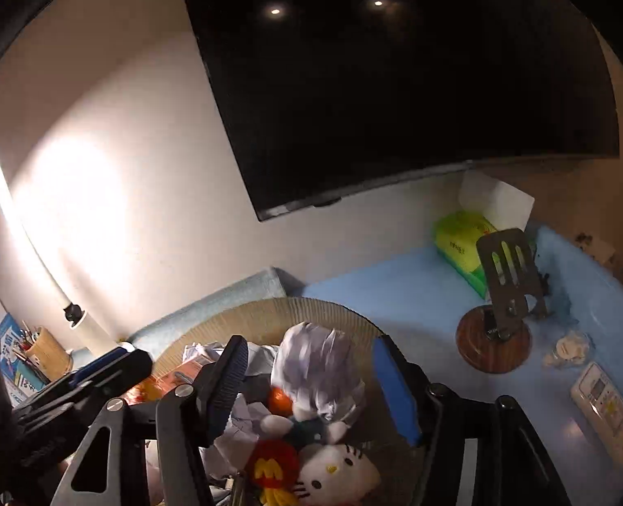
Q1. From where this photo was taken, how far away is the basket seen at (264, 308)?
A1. 25.9 centimetres

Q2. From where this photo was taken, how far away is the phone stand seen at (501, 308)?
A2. 16.5 centimetres

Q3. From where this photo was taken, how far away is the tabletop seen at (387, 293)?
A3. 32.6 centimetres

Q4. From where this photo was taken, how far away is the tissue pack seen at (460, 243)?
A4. 29.8 centimetres

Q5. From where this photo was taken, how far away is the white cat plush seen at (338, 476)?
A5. 10.4 centimetres

